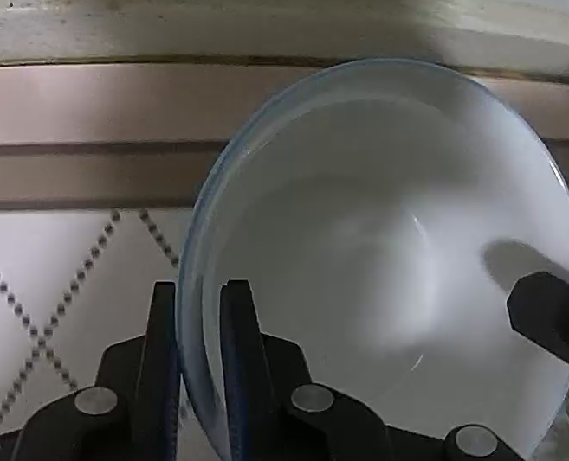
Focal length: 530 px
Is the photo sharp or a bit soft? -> The photo is a bit soft and grainy, with fairly dim lighting.
The point at column 325, row 437 or the point at column 524, row 88, which one's closer? -> the point at column 325, row 437
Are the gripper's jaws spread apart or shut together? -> The jaws are slightly apart, with one on each side of the rim of the round object.
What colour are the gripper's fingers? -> The gripper's fingers are black.
Which of these two is further from the camera: the white bowl seen at column 384, row 263, the point at column 63, row 425? -> the white bowl seen at column 384, row 263
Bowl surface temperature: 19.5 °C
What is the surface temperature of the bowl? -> The bowl's surface temperature is 19.5 °C.
Give me the range from the camera to the point at column 109, row 281. -> 18.3 cm
